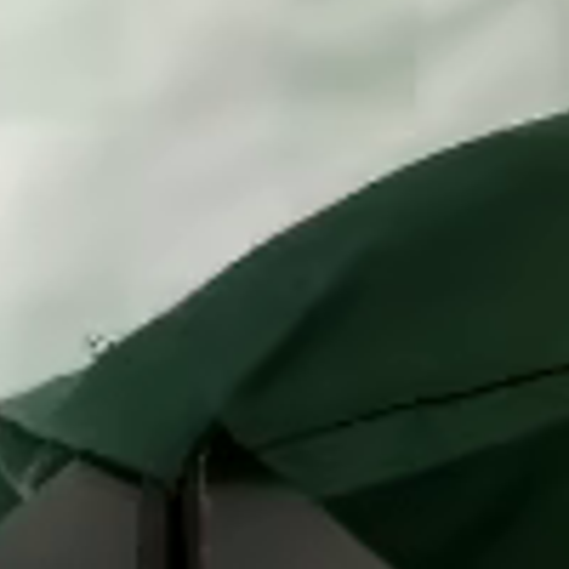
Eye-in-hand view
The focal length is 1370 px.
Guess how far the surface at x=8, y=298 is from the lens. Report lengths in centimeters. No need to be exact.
31 cm
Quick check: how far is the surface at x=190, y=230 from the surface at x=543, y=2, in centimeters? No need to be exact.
11 cm
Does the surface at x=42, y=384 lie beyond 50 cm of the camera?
nope
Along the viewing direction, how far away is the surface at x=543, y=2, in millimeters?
356 mm
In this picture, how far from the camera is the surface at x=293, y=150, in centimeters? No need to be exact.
33 cm
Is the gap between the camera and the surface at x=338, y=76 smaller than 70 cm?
yep
